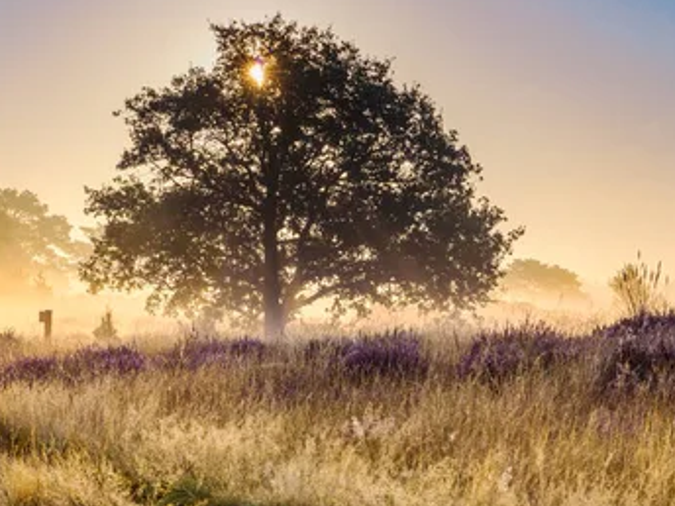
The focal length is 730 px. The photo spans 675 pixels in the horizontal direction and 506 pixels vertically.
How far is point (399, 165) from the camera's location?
22549 millimetres

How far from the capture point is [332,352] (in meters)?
10.4

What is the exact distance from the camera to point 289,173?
71.5 feet

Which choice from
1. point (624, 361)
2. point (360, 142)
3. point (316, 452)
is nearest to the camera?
point (316, 452)

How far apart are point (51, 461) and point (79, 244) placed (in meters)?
69.9

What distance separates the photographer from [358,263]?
23.2 m

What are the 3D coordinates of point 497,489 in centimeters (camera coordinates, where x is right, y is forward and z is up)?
(100, 486, -149)

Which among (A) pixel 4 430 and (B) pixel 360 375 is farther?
(B) pixel 360 375

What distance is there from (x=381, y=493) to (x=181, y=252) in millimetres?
17876

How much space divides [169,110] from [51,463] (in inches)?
690

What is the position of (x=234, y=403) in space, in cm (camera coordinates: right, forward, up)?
(-113, 795, -162)

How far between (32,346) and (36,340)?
1.97 m

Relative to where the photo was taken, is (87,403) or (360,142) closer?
(87,403)

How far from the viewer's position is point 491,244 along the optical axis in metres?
23.5

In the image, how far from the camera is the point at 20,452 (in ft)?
21.2

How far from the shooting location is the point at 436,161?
22735 mm

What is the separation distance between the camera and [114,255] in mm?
21837

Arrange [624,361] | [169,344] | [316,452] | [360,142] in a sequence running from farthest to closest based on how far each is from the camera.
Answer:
[360,142], [169,344], [624,361], [316,452]

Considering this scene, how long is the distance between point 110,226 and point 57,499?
1810 centimetres

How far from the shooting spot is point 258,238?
75.2ft

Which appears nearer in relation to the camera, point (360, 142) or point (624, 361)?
point (624, 361)

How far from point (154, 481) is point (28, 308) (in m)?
52.4

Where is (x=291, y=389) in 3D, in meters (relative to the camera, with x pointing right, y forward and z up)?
(-0.55, 8.55, -1.57)
